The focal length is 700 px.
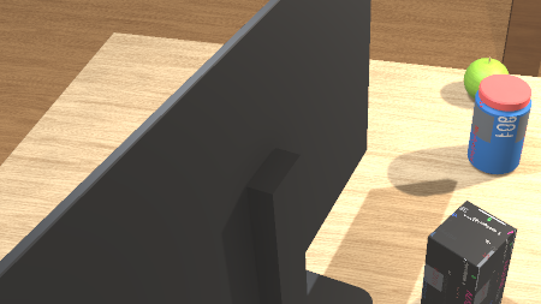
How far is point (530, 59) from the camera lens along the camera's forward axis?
8.697ft

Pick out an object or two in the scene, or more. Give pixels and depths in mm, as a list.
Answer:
- box (467,269): 728 mm
- jar (499,124): 936 mm
- monitor (204,231): 570 mm

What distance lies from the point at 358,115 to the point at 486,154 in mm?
232

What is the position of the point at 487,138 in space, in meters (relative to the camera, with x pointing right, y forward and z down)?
(0.304, 0.961, -0.018)

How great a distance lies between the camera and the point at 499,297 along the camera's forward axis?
0.816 m

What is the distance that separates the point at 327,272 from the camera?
894mm

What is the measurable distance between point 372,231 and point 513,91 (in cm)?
27.3

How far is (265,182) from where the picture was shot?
0.618 m

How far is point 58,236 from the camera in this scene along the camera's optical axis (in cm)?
41.0

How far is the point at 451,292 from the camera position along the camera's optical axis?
77.0 centimetres

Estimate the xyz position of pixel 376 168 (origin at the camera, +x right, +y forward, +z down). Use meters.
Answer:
(0.157, 1.030, 0.025)

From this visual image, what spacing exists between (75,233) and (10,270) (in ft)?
0.153

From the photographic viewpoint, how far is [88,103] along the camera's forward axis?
1197mm

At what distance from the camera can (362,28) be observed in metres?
0.792
